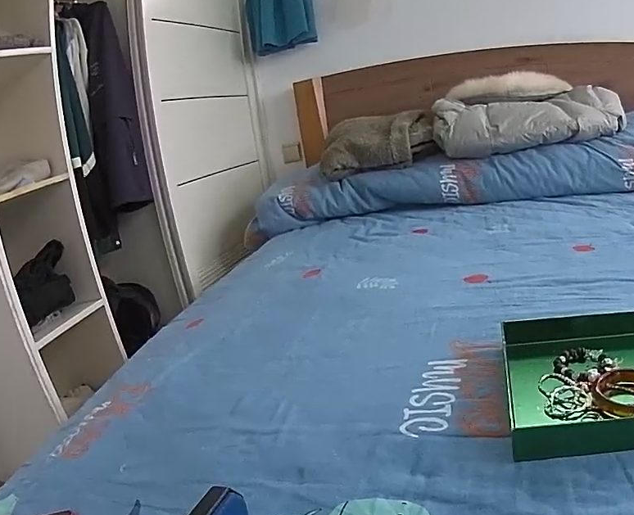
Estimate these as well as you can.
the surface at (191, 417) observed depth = 24.1 in.
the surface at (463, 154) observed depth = 57.1 in.
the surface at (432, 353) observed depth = 23.7 in.
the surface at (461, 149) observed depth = 56.7 in.
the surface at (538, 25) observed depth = 66.9 in.
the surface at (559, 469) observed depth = 13.7 in.
